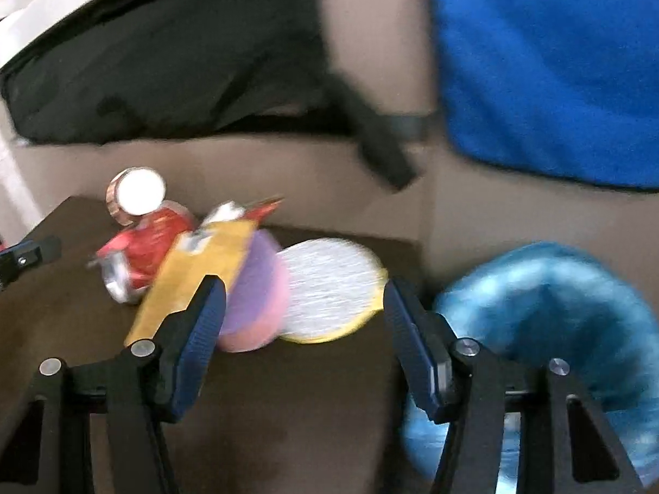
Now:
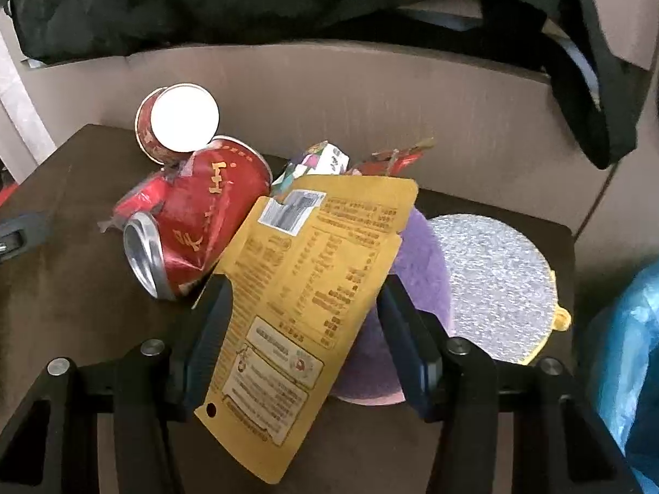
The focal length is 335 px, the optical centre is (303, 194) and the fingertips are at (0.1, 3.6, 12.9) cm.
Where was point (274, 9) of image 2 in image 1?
[188, 120]
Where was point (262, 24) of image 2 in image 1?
[183, 129]
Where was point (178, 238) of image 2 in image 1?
[135, 263]
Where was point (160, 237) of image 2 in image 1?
[124, 262]
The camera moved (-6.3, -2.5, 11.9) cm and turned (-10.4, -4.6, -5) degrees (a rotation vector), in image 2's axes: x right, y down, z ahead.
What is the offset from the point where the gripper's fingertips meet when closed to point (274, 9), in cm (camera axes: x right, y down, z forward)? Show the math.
Same point in image 1: (188, 120)
Lens distortion: too large to triangulate
Depth ≈ 18.3 cm
Right of the camera ≈ -1.8 cm
Down from the camera ≈ -11.4 cm
From the fingertips = (right, down, depth) - fingertips = (-1.8, -11.4, 18.3) - (0.1, 3.6, 12.9) = (-1.9, -15.0, 5.4) cm
Between the fingers? no
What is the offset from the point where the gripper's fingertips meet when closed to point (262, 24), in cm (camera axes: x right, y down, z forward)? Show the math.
Same point in image 1: (183, 129)
Lens distortion: too large to triangulate
Depth ≈ 19.9 cm
Right of the camera ≈ -2.7 cm
Down from the camera ≈ -11.2 cm
From the fingertips = (right, down, depth) - fingertips = (-2.7, -11.2, 19.9) - (0.1, 3.6, 12.9) = (-2.8, -14.8, 7.0) cm
Between the fingers? no
